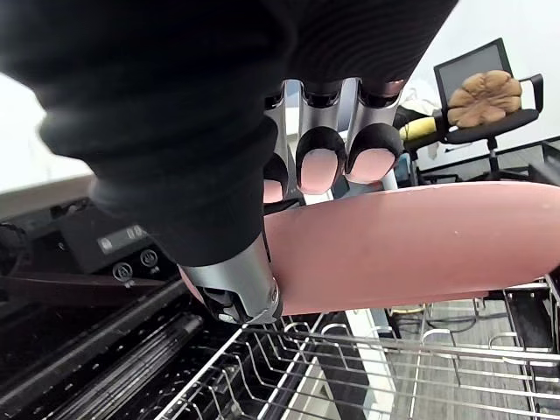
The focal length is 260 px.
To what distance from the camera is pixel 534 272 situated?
0.110 meters

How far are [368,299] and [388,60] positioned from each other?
9.3 centimetres

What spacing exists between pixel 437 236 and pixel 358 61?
0.079 meters

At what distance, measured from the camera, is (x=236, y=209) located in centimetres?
6.3

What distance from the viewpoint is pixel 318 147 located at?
11.4 cm

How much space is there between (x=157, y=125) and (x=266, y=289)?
0.221ft

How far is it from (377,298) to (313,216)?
4.6 cm

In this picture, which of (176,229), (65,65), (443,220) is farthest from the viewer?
(443,220)

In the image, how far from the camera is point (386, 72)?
71 mm

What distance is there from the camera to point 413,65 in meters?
0.072

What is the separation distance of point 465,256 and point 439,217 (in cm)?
2.0

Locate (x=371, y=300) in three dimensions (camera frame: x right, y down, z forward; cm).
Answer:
(4.4, 3.7, 11.9)

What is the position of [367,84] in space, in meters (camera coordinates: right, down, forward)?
(0.035, -0.051, 0.100)

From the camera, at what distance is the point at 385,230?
0.363 ft

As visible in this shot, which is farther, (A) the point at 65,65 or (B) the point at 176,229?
(B) the point at 176,229

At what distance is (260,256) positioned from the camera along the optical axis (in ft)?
0.272

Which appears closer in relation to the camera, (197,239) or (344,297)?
(197,239)

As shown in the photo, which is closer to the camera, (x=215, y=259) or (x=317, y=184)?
(x=215, y=259)

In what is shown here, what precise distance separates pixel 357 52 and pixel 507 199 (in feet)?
0.293

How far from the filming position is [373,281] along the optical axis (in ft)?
0.369

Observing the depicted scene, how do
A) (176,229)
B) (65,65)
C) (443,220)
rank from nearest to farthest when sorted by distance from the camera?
(65,65)
(176,229)
(443,220)

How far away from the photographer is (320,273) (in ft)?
0.380

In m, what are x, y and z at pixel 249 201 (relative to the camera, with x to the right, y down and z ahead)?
(-0.006, -0.004, 0.064)
